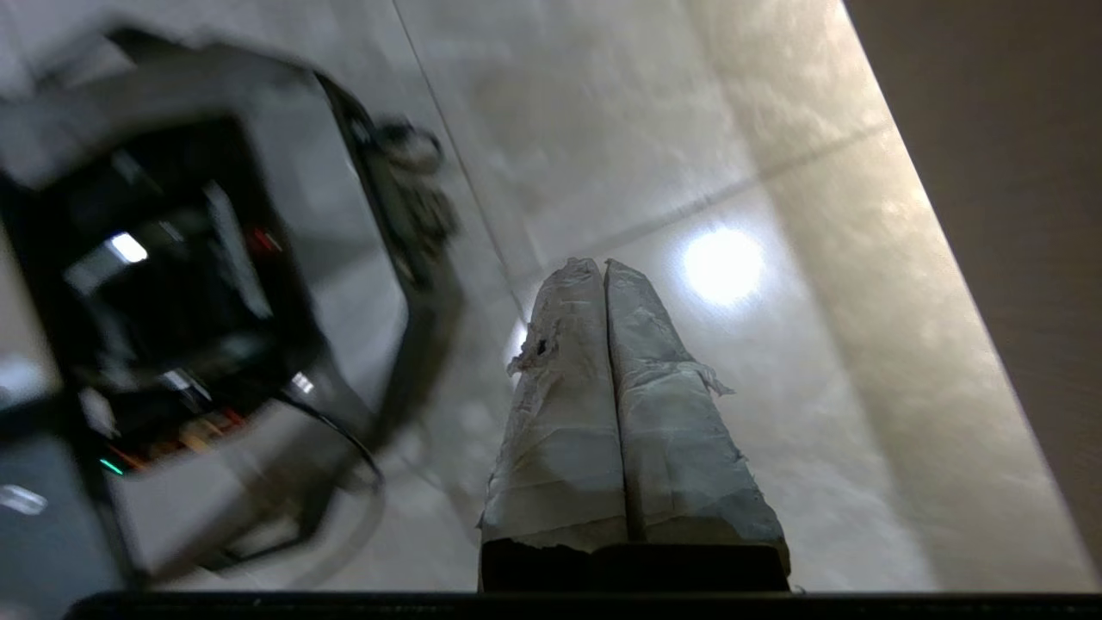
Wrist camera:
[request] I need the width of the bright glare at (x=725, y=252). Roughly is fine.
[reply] That'd be about 9 cm.
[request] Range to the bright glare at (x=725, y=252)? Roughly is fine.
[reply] Looks like 67 cm.
